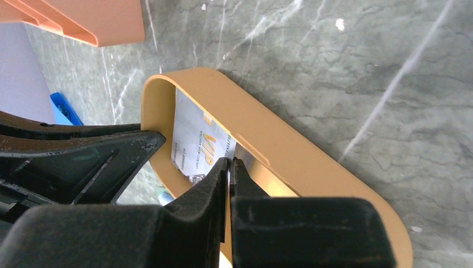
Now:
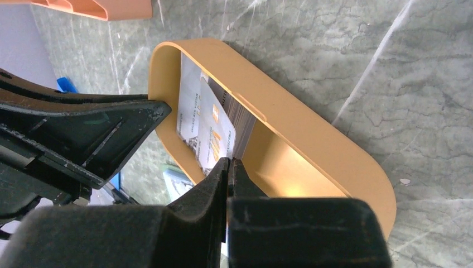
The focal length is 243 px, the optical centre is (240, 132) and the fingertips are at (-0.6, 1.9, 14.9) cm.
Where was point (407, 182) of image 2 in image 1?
[419, 231]
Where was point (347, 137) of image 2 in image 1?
[354, 176]
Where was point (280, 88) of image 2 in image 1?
[281, 123]
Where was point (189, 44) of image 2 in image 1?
[182, 77]
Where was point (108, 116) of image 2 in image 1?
[98, 151]
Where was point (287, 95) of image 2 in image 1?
[289, 131]
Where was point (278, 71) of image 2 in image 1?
[278, 105]
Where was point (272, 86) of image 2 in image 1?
[272, 123]
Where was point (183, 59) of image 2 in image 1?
[177, 91]
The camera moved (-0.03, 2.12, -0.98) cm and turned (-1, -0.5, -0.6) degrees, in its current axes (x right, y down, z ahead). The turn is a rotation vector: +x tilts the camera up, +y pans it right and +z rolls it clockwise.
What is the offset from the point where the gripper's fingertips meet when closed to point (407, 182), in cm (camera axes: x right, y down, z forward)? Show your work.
Match in image 1: (419, 231)
Lens distortion: small
With the camera's turn undone = (419, 231) rotated by (1, 0.5, 0.6) degrees = (420, 229)
Parallax in y = 229 − 182 = 47 px
Pixels from centre = 229 − 132 = 97 px
Depth = (focal length × move down − pixels from centre × move ahead) ÷ parallax = (243 × 2.12 − 97 × (-0.98)) ÷ 47 = (515.16 − (-95.06)) ÷ 47 = 610.22 ÷ 47 = 13.0 cm
Right of the camera = (x − centre x) × depth ÷ focal length = (407 − 240) × 13.0 ÷ 243 = 8.9 cm
Down from the camera = (y − centre y) × depth ÷ focal length = (182 − 132) × 13.0 ÷ 243 = 2.7 cm
Offset = (right, down, depth) − fingertips = (8.9, 2.7, 13.0) − (-0.6, 1.9, 14.9) = (9.5, 0.8, -1.9) cm
Between the fingers? no
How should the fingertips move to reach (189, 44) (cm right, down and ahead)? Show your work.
Match in image 1: (182, 77)
Lens distortion: small
With the camera's turn undone = (182, 77) rotated by (1, 0.5, 0.6) degrees = (185, 72)
Parallax in y = 72 − 44 = 28 px
Pixels from centre = 72 − 132 = -60 px
Depth = (focal length × move down − pixels from centre × move ahead) ÷ parallax = (243 × 2.12 − (-60) × (-0.98)) ÷ 28 = (515.16 − 58.8) ÷ 28 = 456.36 ÷ 28 = 16.3 cm
Right of the camera = (x − centre x) × depth ÷ focal length = (189 − 240) × 16.3 ÷ 243 = -3.4 cm
Down from the camera = (y − centre y) × depth ÷ focal length = (44 − 132) × 16.3 ÷ 243 = -5.9 cm
Offset = (right, down, depth) − fingertips = (-3.4, -5.9, 16.3) − (-0.6, 1.9, 14.9) = (-2.8, -7.8, 1.4) cm
Between the fingers? no
